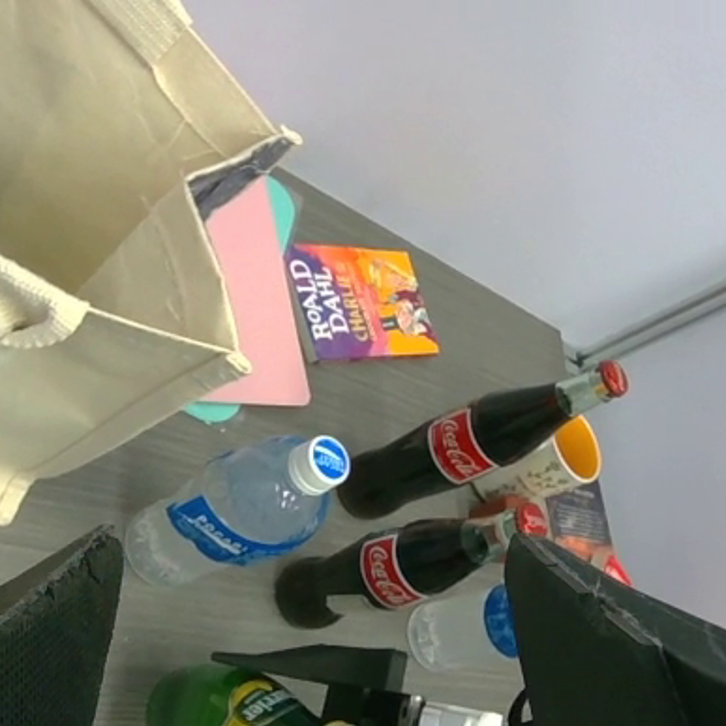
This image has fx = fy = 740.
**Question:** If the camera had to dodge the cream canvas bag at pixel <19, 169>, which way should it dodge, right or left?
**Answer:** Right

**Question:** Which side of the upright green bottle at pixel <233, 721> do I put my fingers on to slide it closer to the gripper, left or right, in the camera view?
**Answer:** Left

**Question:** If the wrist turned the camera toward the cream canvas bag at pixel <19, 169>, would it be turning right or left?
**Answer:** Left

